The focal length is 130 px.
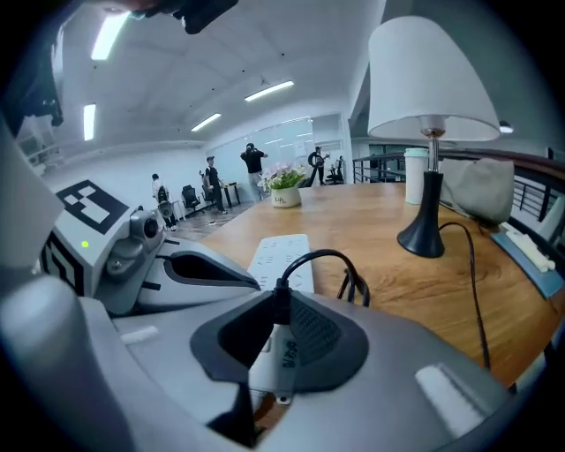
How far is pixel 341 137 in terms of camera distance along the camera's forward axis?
133.39 inches

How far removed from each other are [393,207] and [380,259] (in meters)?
0.294

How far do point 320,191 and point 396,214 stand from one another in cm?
47.6

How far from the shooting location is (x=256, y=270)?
176mm

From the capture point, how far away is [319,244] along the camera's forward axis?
261mm

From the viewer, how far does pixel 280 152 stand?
3.706 metres

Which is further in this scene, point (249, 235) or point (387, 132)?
point (249, 235)

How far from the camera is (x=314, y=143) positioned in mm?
3399

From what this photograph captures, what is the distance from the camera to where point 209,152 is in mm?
4289

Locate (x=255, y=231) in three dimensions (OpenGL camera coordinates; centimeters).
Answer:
(-7.5, -1.6, -37.2)

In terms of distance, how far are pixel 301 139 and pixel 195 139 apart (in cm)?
375.0

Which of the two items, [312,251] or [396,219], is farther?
[396,219]

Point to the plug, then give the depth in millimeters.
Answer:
(282, 305), 104 millimeters

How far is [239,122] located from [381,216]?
4.925 meters

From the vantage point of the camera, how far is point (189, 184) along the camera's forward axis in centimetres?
419.9

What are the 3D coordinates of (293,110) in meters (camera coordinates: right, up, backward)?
(0.325, 3.271, -3.083)

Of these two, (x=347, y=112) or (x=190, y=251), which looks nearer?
(x=190, y=251)

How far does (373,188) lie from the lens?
617mm
